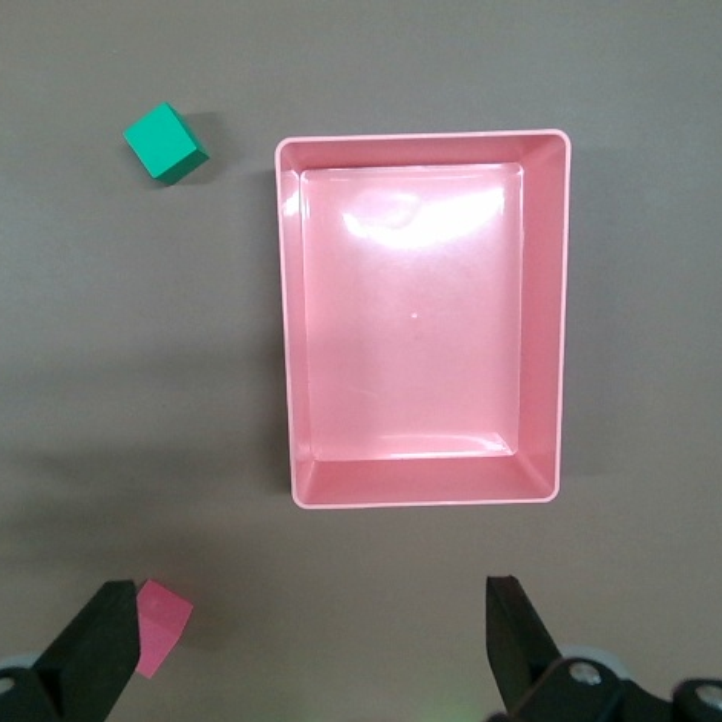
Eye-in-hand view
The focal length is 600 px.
Q1. Determine whether the green cube at pixel (164, 143) is narrower than 8.6 centimeters.
Options: Yes | No
A1. Yes

Q2. Work out how far the pink bin at pixel (425, 138) is from the camera's viewpoint.
Options: 96.3 centimeters | 49.2 centimeters | 188.7 centimeters | 369.7 centimeters
A2. 49.2 centimeters

